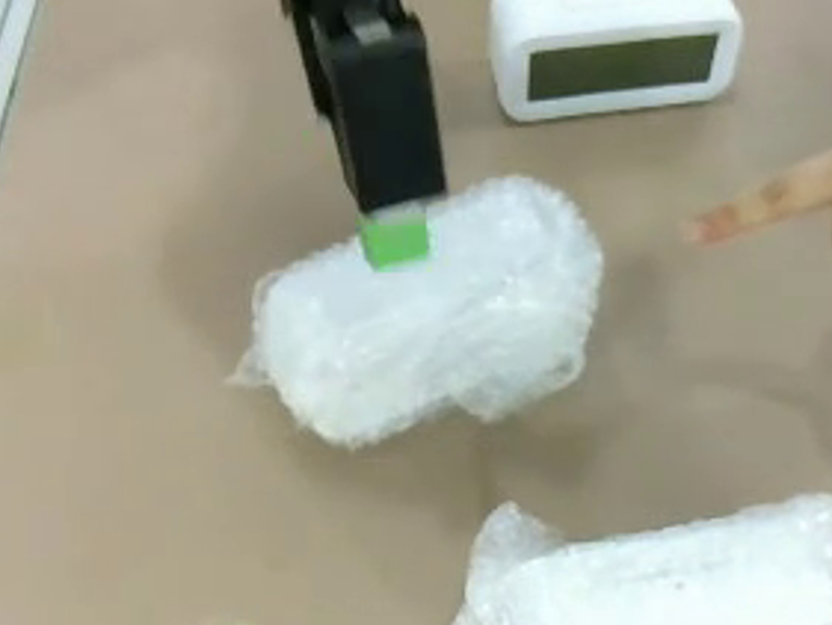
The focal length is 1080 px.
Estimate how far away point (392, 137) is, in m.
0.303
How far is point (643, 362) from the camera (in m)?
0.544
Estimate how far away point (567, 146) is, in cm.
60.7
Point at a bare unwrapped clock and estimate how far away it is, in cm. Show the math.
Pixel: (620, 39)
Opposite edges: (488, 54), (741, 23)
Size in the image = √((741 - 488)² + (54 - 23)²) = 255 px
Real size ≈ 14.1 cm
Distance = focal length · real size / size in the image = 1080 · 14.1 / 255 = 59.7 cm
